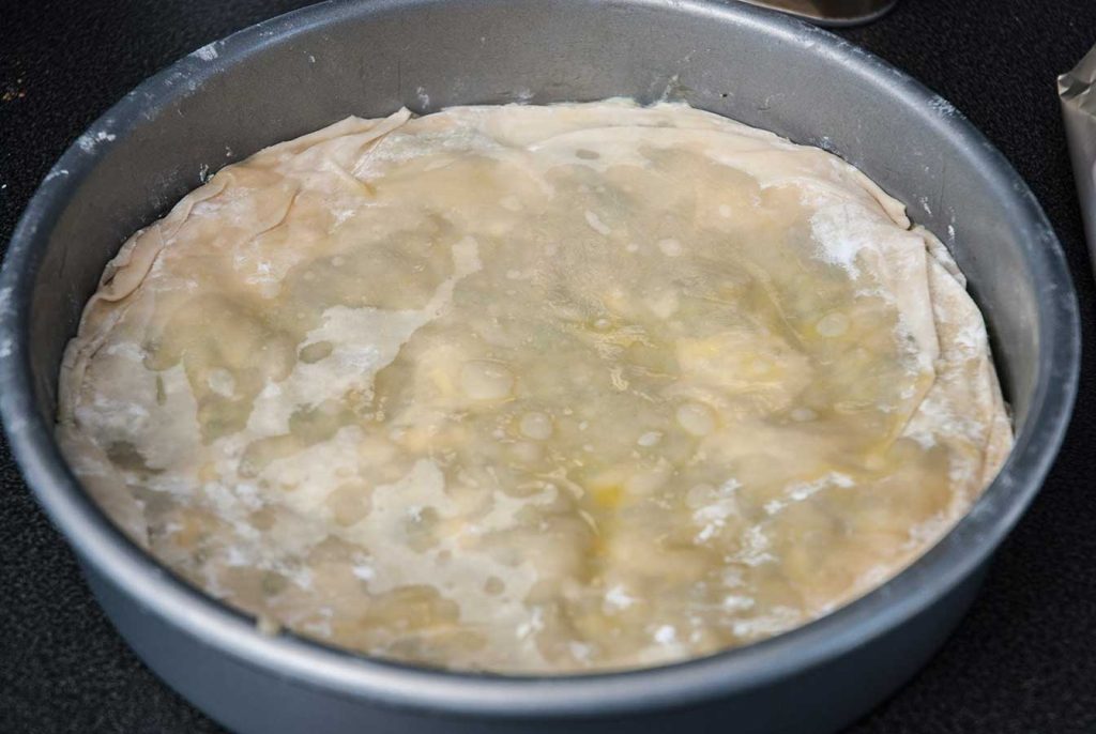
how long is the thing, the raw pastry
Use cm. Tell me briefly.
Maybe 23.0 centimetres.

Along the viewing direction, how far away is the raw pastry (cm)? Tell me briefly.
50.9 centimetres, roughly.

